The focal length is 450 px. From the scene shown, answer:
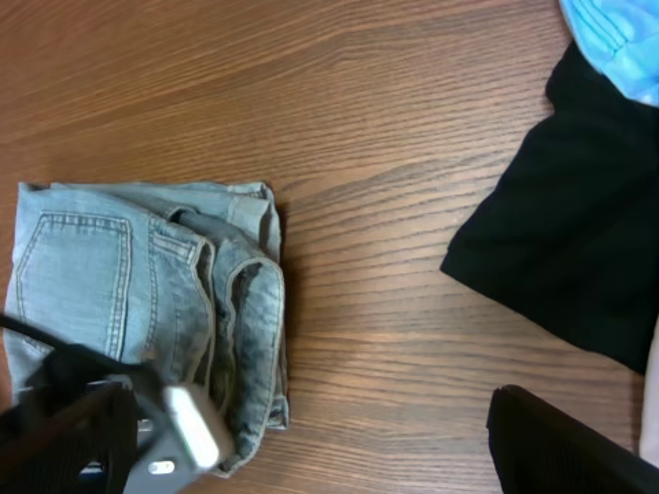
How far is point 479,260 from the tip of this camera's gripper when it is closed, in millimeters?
223

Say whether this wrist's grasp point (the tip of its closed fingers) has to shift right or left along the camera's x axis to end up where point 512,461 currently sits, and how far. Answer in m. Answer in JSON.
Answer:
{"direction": "right", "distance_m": 0.039}

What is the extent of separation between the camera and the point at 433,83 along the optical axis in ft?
0.997

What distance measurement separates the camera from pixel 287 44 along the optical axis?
13.41 inches

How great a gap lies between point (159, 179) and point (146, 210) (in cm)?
6.7

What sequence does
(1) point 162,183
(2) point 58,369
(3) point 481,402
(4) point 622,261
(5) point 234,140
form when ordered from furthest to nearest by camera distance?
(1) point 162,183 → (5) point 234,140 → (3) point 481,402 → (4) point 622,261 → (2) point 58,369

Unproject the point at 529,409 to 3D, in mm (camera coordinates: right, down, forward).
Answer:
(36, 29, 81)

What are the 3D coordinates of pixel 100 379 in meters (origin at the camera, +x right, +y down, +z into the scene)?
(-0.125, 0.072, 0.237)

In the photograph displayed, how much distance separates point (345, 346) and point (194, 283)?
0.122 meters

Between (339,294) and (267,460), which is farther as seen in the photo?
(267,460)

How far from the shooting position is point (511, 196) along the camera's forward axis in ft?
0.926

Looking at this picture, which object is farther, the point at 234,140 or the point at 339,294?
the point at 234,140

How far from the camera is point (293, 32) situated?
1.109 feet

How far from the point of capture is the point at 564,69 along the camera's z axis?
263mm

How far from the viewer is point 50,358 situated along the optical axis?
242mm

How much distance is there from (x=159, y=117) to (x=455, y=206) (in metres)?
0.265

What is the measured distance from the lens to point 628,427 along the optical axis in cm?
27.6

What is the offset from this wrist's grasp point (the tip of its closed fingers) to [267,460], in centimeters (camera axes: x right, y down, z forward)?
(-4.9, 14.5, 27.7)

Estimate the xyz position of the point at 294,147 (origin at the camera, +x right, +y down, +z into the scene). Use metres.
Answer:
(-0.027, -0.077, 0.344)

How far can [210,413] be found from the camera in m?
0.204

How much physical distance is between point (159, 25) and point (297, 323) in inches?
11.21

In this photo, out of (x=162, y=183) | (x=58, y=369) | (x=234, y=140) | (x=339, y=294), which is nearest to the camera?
(x=58, y=369)

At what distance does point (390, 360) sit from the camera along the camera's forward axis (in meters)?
0.328

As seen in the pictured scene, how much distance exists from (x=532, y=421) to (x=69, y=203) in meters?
0.385

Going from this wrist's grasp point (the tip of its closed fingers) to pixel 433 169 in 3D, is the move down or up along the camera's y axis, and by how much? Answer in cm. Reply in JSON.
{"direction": "up", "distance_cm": 8.8}

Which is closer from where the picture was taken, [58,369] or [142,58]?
[58,369]

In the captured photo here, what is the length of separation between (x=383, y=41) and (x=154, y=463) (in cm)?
29.2
